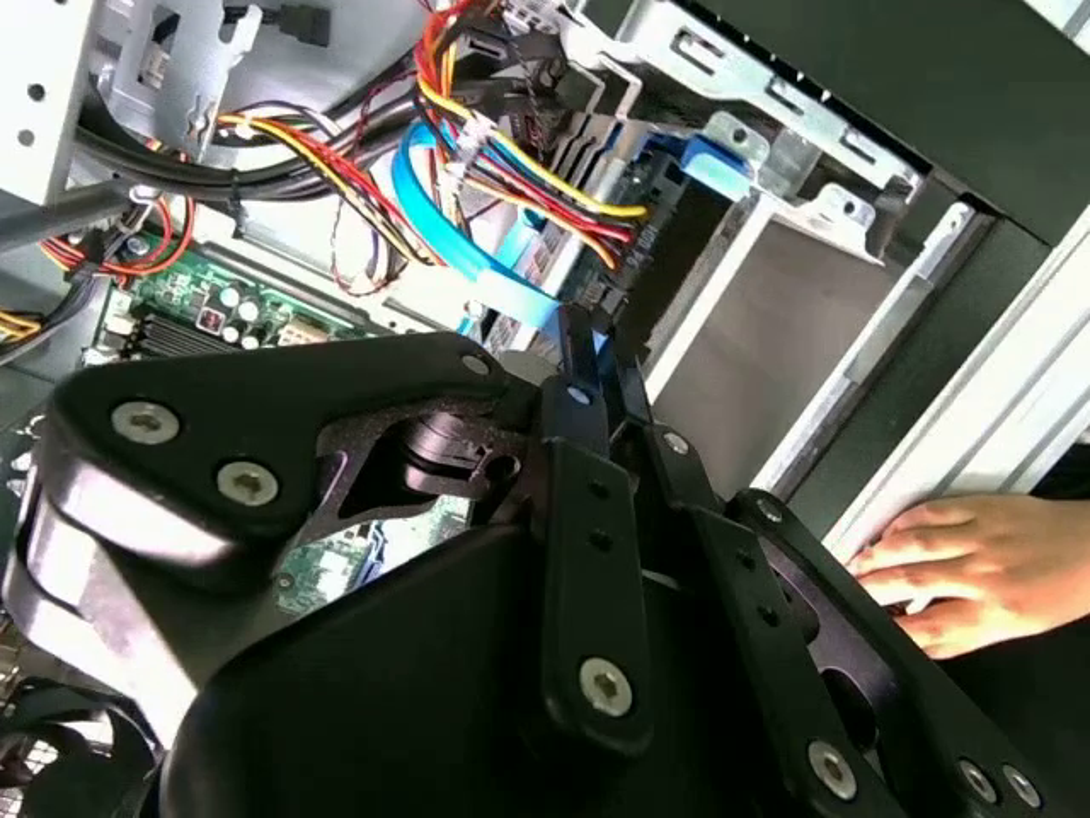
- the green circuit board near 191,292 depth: 0.304 metres
